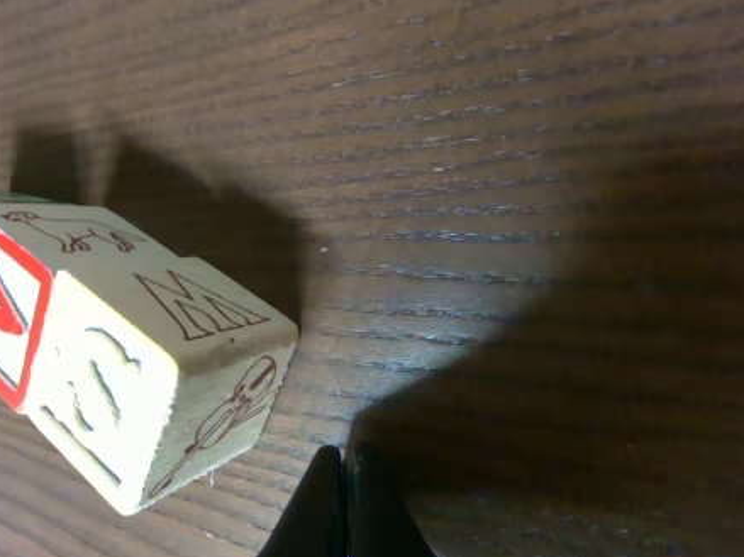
(1) how far left-right is the block at (x=114, y=336) relative to the hand
(in centimetres) Tell me briefly.
Solution: Just about 3.3 centimetres left.
(2) Estimate how far from the lens the block at (x=114, y=336) is. (in centimetres) Tell me briefly.
Solution: About 8.3 centimetres.
